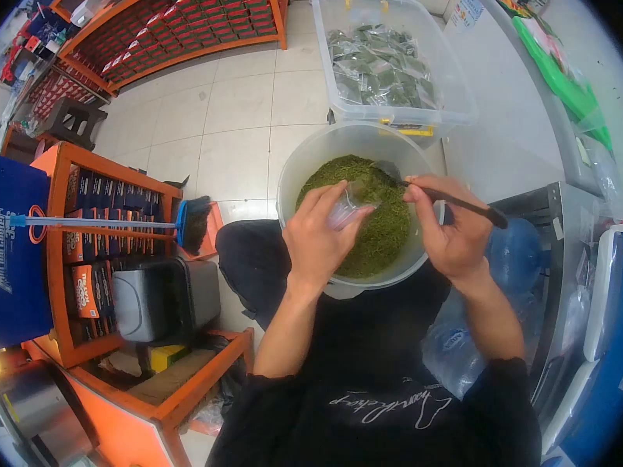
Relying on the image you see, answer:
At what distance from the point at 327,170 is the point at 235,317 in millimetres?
819

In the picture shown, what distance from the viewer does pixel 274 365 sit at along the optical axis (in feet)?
1.050

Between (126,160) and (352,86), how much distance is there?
1.516 m

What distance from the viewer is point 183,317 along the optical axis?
822 millimetres

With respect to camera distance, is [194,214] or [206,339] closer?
[206,339]

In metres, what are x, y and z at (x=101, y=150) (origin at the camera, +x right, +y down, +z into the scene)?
(-1.624, -0.668, 1.240)

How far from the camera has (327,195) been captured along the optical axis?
0.971 ft

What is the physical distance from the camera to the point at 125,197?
757 millimetres

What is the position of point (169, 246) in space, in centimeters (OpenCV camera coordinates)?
(-67.4, 5.7, 99.8)

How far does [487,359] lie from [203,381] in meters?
0.665

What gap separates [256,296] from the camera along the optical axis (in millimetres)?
524

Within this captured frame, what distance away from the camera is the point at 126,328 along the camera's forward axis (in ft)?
1.958

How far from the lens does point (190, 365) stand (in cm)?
76.7

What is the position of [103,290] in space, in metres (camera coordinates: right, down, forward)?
(-0.674, 0.180, 0.539)

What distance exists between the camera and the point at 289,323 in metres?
0.316

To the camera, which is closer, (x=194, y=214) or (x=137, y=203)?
(x=137, y=203)

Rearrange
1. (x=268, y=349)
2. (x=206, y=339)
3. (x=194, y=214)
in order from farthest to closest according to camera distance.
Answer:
(x=194, y=214), (x=206, y=339), (x=268, y=349)

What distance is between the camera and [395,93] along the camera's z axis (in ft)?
1.732

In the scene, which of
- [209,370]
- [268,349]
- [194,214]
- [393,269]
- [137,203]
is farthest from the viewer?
[194,214]

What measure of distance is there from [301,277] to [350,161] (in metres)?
0.327

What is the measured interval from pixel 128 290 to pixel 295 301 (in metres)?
0.687

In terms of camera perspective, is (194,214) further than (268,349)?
Yes

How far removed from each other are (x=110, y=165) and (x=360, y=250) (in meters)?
0.920
